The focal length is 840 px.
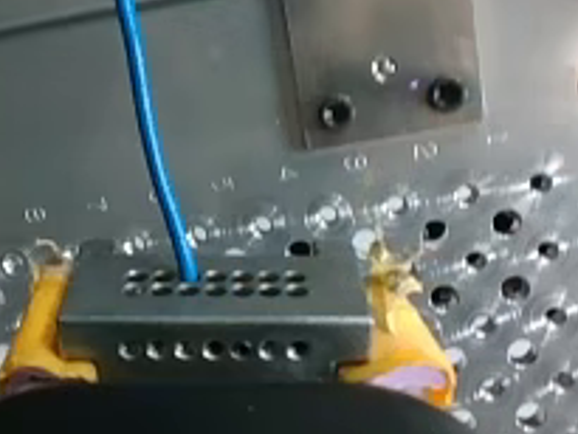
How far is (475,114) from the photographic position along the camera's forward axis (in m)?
0.24

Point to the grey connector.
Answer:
[252, 336]

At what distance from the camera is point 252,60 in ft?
0.81

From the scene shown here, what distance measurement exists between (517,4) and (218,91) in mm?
86

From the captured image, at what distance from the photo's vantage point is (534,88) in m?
0.24

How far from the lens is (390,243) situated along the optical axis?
0.834ft

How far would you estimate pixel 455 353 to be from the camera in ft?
0.85

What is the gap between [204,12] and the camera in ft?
0.81

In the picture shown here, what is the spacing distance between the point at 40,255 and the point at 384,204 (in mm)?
108

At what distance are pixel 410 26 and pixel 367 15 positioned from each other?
1.2 cm

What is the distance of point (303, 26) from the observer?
9.53 inches

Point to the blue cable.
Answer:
[136, 69]

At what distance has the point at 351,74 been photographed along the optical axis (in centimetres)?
24.3

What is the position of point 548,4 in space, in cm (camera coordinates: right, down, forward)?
(7.0, -5.8, 24.0)

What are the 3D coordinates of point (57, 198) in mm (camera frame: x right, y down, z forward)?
(-72, -6, 257)

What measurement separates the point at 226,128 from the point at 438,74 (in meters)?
0.06
